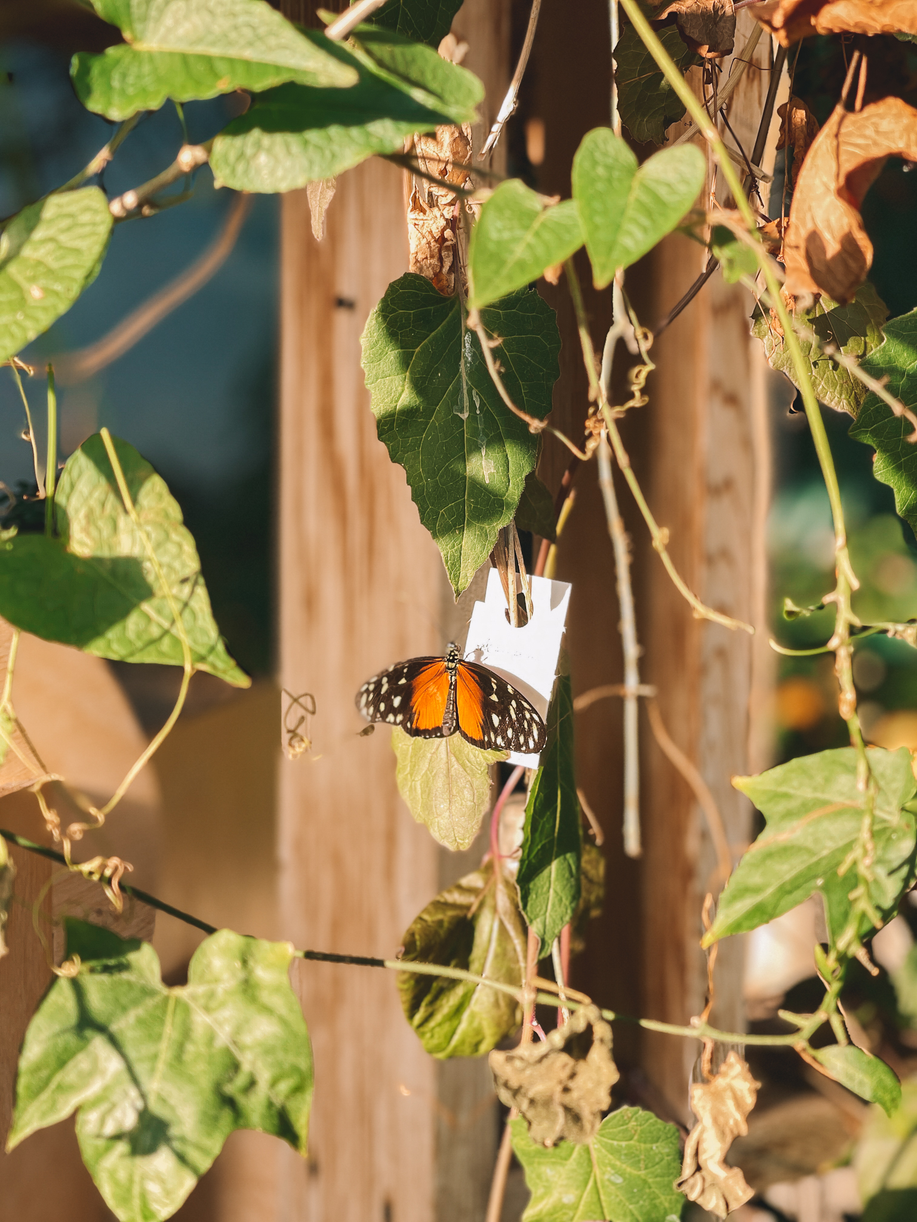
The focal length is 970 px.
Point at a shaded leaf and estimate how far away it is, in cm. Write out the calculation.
Pixel: (460, 409)
Edge pixels: (428, 281), (467, 584)
Size in the image = √((467 − 428)² + (584 − 281)²) = 305 px
Real size ≈ 11.0 cm
Distance = focal length × real size ÷ size in the image = 970 × 11.0 ÷ 305 = 35.0 cm
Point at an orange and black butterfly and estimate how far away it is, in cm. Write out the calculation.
Pixel: (452, 703)
Edge pixels: (365, 683), (543, 725)
Size in the image = √((543 − 365)² + (725 − 683)²) = 183 px
Real size ≈ 7.3 cm
Distance = focal length × real size ÷ size in the image = 970 × 7.3 ÷ 183 = 38.7 cm
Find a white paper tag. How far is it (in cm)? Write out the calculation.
Pixel: (521, 644)
Edge pixels: (494, 568), (528, 767)
Size in the image = √((528 − 494)² + (767 − 568)²) = 202 px
Real size ≈ 8.2 cm
Distance = focal length × real size ÷ size in the image = 970 × 8.2 ÷ 202 = 39.4 cm
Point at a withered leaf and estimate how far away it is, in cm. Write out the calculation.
Pixel: (468, 947)
Edge pixels: (449, 1055), (488, 861)
Size in the image = √((488 − 449)² + (1055 − 861)²) = 198 px
Real size ≈ 9.1 cm
Distance = focal length × real size ÷ size in the image = 970 × 9.1 ÷ 198 = 44.6 cm
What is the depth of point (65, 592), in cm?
31.7
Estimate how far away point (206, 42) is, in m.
0.265
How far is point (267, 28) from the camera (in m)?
0.256
